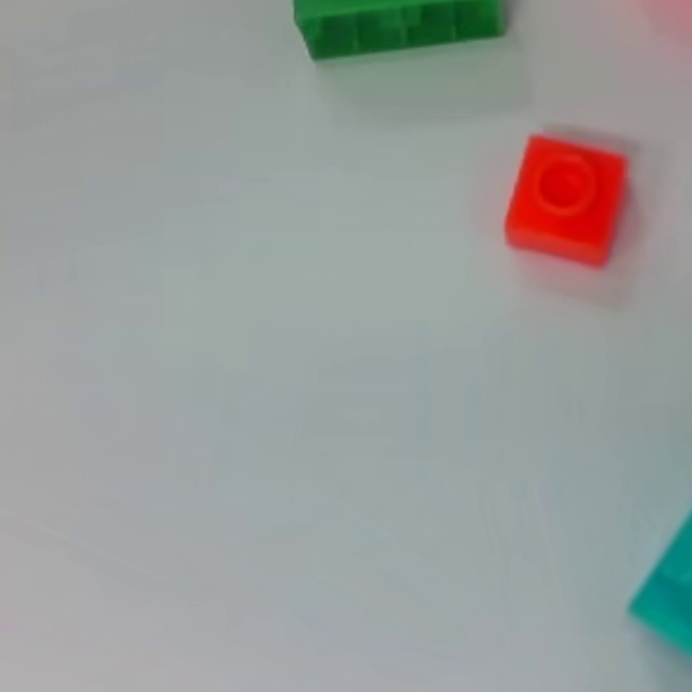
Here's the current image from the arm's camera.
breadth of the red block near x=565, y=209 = 1.6 centimeters
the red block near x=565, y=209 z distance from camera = 21.5 centimeters
